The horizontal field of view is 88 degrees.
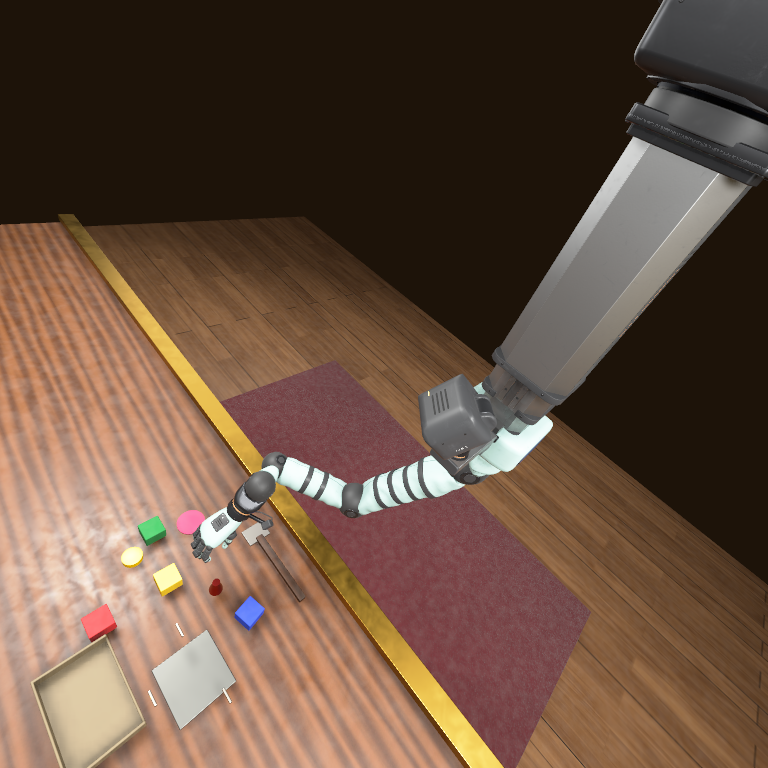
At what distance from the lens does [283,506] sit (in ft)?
4.382

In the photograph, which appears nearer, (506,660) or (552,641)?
(506,660)

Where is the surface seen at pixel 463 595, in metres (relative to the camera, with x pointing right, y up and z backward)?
(0.466, -1.240, -2.315)

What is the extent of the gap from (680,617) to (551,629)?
1.076 m

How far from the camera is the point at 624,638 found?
2.435 m

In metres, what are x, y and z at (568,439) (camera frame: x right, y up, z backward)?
(1.727, -0.519, -3.696)

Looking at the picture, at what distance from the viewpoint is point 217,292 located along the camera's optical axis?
12.133ft

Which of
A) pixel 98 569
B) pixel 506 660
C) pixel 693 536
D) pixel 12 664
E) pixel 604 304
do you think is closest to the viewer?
pixel 604 304

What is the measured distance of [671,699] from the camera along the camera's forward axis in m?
2.254

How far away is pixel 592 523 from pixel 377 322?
2.644 m

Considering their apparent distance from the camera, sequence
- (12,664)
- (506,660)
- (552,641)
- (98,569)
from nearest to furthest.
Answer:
(12,664)
(98,569)
(506,660)
(552,641)

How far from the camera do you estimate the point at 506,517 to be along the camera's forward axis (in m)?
2.829

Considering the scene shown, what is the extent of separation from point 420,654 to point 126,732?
1506mm

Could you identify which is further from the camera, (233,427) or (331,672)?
(233,427)

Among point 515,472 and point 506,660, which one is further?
point 515,472

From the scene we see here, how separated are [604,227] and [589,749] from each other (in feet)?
8.419

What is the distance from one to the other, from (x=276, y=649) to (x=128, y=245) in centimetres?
405.3

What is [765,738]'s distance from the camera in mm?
2255

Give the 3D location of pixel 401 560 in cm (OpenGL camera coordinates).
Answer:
(10.4, -105.3, -235.5)

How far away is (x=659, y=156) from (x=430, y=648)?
2.287 meters

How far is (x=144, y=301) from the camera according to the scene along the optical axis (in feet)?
10.865

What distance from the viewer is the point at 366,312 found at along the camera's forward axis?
4.227m

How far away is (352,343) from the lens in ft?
12.333
